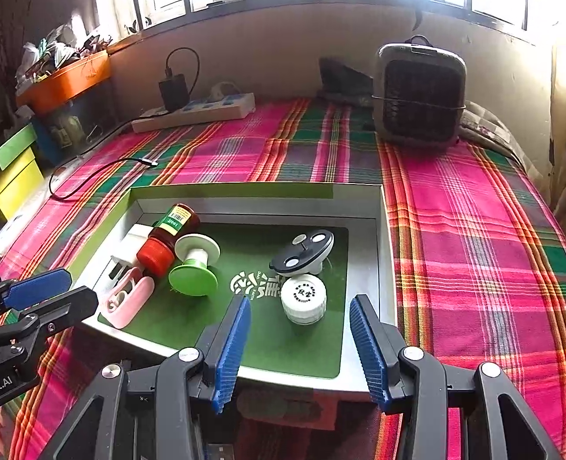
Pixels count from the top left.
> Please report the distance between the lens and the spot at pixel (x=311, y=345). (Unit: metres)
0.151
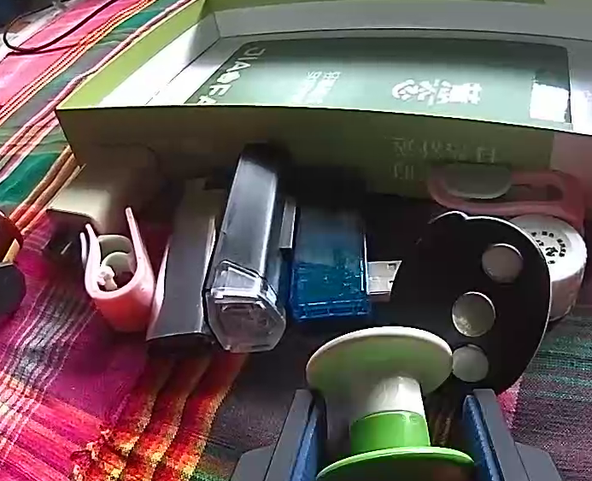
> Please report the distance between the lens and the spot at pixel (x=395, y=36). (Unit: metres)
0.275
